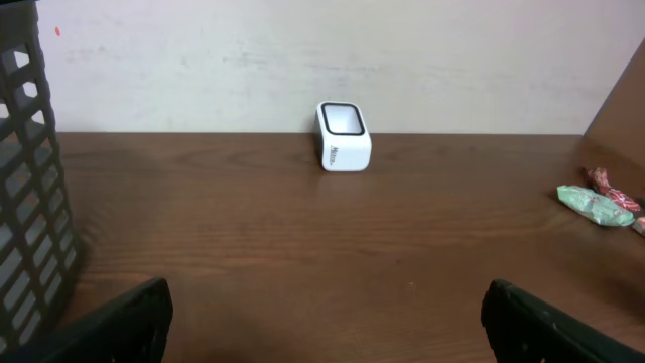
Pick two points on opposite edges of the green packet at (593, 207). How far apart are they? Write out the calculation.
Real size ~ 4.4 cm
Endpoints: (588, 218), (599, 195)
Size in pixels = sqrt((599 - 588)**2 + (218 - 195)**2) = 25 px
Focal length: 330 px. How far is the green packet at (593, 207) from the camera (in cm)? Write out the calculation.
Depth = focal length * real size / size in pixels = 330 * 4.4 / 25 = 58.1 cm
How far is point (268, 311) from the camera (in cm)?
35.1
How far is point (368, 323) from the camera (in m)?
0.357
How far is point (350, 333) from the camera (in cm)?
34.4
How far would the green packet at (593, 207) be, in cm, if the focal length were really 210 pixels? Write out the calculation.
Depth = focal length * real size / size in pixels = 210 * 4.4 / 25 = 37.0 cm
